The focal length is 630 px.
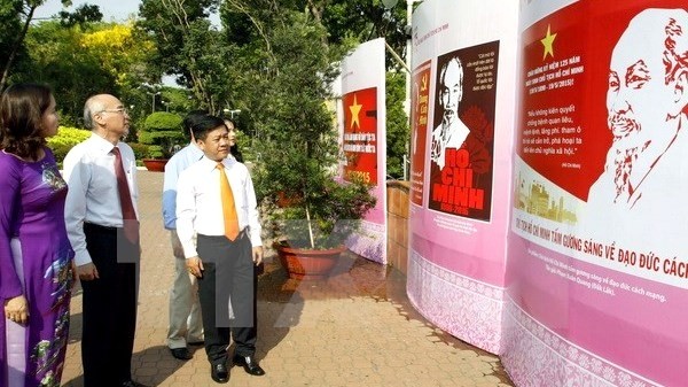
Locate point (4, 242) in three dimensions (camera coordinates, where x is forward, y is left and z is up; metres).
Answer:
(2.66, 1.43, -0.21)

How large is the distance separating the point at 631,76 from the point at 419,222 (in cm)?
300

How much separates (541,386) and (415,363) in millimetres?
1136

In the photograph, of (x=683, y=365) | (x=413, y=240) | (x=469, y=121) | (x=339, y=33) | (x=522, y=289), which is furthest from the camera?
(x=339, y=33)

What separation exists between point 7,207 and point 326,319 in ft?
11.4

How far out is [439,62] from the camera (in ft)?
17.2

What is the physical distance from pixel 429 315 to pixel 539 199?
2192mm

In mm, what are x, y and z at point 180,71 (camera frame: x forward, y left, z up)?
(32469, 8360, 6218)

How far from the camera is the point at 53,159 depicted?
9.93ft

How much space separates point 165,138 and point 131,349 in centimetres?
2961

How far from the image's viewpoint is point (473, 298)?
4805 millimetres

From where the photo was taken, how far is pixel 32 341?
2838 mm

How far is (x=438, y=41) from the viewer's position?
527cm

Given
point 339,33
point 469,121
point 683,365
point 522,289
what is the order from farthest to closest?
point 339,33, point 469,121, point 522,289, point 683,365

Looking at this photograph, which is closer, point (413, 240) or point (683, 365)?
point (683, 365)

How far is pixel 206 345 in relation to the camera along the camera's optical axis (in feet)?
13.8

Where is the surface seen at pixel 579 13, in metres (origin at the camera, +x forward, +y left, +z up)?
(3.25, -1.21, 0.92)

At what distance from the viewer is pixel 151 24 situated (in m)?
29.3

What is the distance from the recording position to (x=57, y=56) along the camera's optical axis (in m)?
40.8

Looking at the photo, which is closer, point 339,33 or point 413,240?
point 413,240

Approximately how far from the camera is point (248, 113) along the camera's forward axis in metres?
7.93

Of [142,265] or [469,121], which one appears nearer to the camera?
[469,121]

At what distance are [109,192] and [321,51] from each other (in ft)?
14.3
